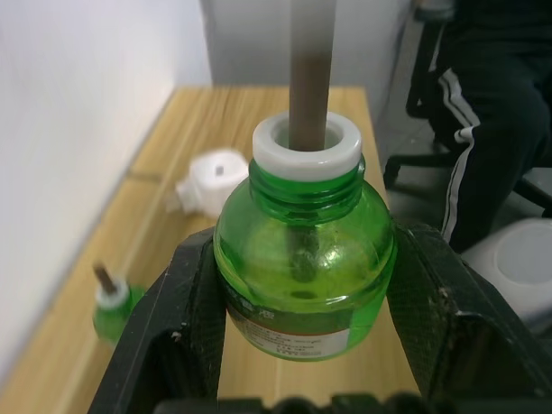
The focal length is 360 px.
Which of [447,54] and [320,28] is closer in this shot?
[320,28]

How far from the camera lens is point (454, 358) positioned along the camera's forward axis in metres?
0.066

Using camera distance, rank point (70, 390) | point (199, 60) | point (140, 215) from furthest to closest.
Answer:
point (199, 60)
point (140, 215)
point (70, 390)

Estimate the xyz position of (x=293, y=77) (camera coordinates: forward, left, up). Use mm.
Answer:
(64, -3, 23)

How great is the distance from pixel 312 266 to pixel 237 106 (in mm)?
486

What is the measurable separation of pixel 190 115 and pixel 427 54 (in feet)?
2.160

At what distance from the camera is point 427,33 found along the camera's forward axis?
2.804 feet

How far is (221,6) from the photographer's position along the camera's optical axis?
701mm

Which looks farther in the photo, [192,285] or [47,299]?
[47,299]

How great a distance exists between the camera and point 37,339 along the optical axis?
0.876 ft

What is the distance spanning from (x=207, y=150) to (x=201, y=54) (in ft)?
1.197

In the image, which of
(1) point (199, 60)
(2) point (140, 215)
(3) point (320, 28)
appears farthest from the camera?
(1) point (199, 60)

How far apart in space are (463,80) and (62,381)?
94.2 centimetres

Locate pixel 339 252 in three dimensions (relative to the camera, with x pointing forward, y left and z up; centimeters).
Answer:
(7.3, -1.3, -0.9)

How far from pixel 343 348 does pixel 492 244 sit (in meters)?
0.336

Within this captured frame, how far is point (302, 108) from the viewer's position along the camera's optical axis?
0.217 ft

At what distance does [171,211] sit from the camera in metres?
0.365

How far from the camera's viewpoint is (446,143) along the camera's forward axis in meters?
0.876

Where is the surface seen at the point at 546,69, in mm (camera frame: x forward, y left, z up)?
(835, -641, 327)

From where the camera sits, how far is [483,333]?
6.2cm

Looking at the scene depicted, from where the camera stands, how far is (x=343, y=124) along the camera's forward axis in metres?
0.072

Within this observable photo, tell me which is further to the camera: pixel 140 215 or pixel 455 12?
pixel 455 12

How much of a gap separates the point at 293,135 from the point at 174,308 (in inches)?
1.56
